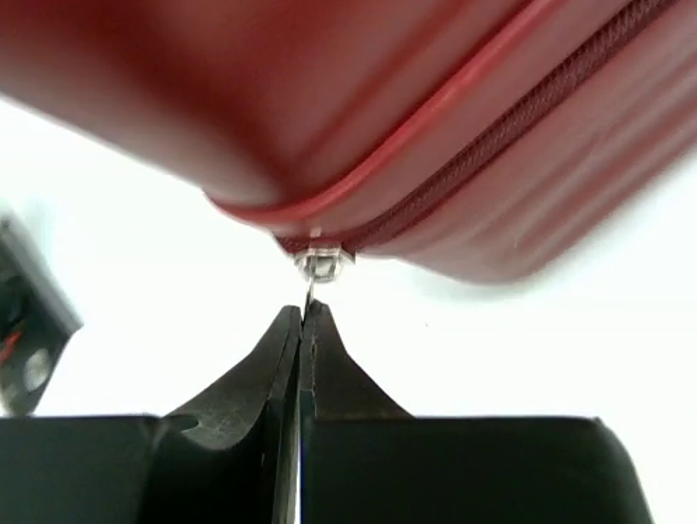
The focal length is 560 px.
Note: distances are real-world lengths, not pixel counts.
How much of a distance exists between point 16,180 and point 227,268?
1.155ft

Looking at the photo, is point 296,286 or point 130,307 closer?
point 296,286

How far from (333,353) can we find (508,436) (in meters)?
0.076

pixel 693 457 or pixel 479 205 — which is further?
pixel 693 457

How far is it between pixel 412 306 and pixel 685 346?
11.0 centimetres

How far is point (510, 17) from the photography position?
0.332 feet

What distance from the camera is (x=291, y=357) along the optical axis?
4.12 inches

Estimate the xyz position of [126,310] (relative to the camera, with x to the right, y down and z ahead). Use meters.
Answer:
(-0.162, 0.035, 0.397)

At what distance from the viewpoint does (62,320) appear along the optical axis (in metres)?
0.441

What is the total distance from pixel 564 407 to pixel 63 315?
1.283 feet

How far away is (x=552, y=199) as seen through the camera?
0.175m

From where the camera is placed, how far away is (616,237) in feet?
0.716

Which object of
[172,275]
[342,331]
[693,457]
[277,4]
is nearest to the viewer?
[277,4]

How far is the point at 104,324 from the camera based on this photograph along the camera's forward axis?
411mm

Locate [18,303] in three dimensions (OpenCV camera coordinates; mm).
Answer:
(-292, 37, 476)

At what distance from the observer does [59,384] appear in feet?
1.414

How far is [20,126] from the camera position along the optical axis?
569mm
